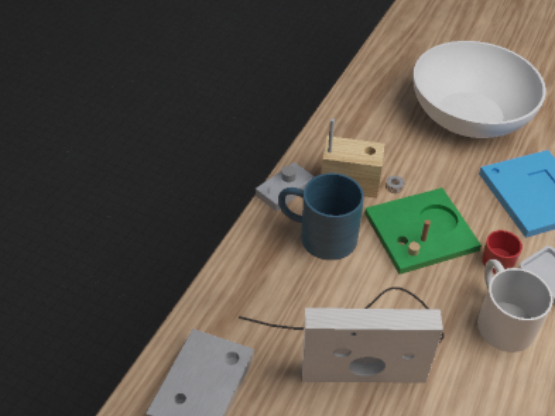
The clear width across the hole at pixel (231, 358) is 1.8 centimetres.
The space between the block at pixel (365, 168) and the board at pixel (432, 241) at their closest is 2.1 centimetres.
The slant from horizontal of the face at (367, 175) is 90°.
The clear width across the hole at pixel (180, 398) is 1.3 centimetres.
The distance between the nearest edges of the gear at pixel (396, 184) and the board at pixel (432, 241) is 1.9 centimetres.
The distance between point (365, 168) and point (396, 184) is 8.0 centimetres.
